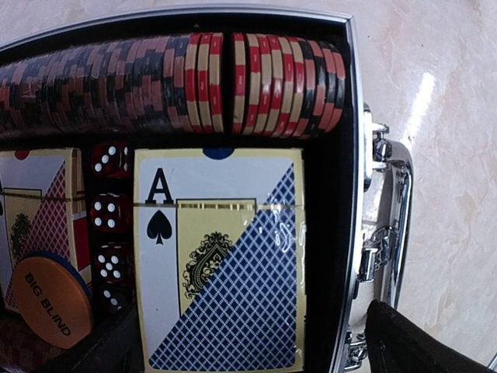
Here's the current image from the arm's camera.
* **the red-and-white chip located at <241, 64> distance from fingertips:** 9 cm
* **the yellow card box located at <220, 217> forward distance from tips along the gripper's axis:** 2 cm
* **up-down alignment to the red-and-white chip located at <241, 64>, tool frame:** up: 9 cm
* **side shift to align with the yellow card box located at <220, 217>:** left: 1 cm
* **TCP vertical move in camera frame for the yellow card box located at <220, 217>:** up
